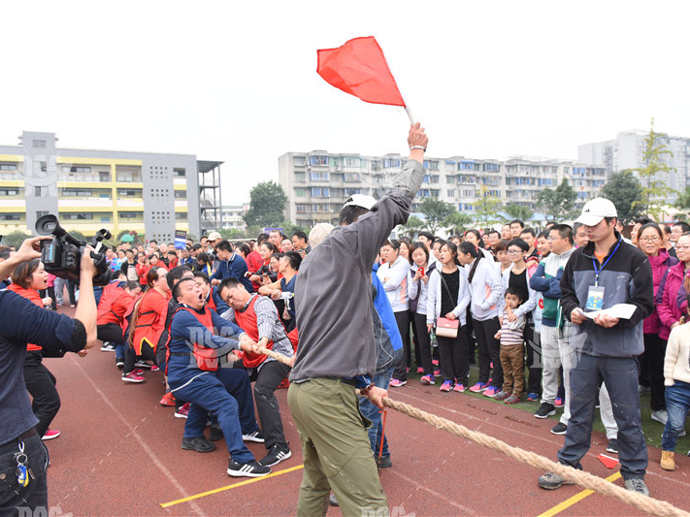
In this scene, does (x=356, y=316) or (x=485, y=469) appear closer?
(x=356, y=316)

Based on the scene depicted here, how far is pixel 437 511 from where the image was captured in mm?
3715

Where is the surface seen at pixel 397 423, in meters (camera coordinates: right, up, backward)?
(0.62, -1.93, -5.59)

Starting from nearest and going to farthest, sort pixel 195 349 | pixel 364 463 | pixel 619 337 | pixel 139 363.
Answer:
pixel 364 463 → pixel 619 337 → pixel 195 349 → pixel 139 363

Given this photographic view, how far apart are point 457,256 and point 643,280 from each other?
11.3ft

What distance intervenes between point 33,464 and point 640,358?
621 cm

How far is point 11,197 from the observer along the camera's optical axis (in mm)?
51900

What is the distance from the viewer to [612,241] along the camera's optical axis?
3.88 meters

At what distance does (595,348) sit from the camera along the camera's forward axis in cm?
383

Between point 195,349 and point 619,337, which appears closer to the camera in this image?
point 619,337

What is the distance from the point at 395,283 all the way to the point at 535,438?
2.91 meters

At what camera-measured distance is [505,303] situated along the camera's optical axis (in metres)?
6.46

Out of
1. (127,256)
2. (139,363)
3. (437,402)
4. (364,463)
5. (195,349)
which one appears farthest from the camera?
(127,256)

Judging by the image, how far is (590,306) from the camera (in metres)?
3.89

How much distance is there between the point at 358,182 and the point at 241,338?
7178 cm

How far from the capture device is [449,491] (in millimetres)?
4006

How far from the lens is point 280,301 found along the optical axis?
630cm

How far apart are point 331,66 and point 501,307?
453 cm

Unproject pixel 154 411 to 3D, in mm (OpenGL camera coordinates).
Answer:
(-2518, -2034, -6439)

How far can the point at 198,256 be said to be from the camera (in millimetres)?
11334

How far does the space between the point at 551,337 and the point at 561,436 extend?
1.11 meters

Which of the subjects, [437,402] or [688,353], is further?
[437,402]

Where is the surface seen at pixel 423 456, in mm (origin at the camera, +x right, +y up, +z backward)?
(781, -1962, -4713)
